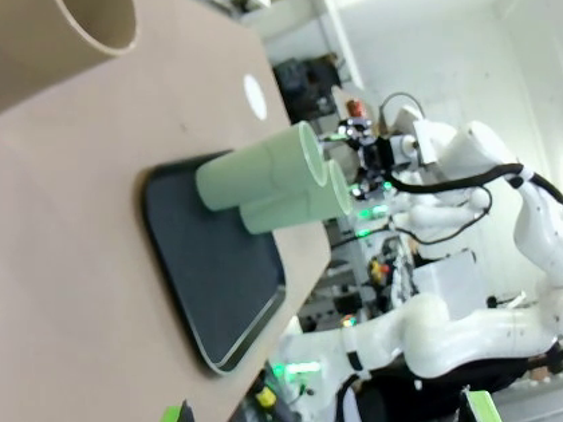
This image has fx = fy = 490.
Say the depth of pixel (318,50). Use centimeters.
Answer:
425.9cm
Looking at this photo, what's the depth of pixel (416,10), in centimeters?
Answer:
416.8cm
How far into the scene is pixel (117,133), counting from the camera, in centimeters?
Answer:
50.9cm
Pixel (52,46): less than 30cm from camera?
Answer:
yes
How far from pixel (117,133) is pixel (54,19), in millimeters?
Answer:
296mm
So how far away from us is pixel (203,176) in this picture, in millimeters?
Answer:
643mm
